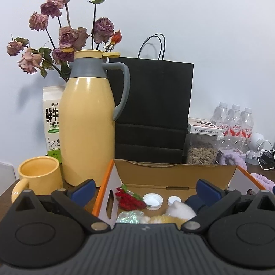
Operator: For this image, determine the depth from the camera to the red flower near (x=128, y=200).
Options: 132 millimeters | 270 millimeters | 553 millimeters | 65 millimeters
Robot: 270 millimeters
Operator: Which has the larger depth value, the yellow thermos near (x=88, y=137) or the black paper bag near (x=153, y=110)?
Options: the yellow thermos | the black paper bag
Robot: the black paper bag
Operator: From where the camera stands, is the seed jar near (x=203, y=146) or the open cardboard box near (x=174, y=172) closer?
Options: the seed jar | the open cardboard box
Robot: the open cardboard box
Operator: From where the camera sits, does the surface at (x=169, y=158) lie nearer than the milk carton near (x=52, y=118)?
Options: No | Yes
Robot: No
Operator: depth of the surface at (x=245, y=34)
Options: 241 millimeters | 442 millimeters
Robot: 442 millimeters
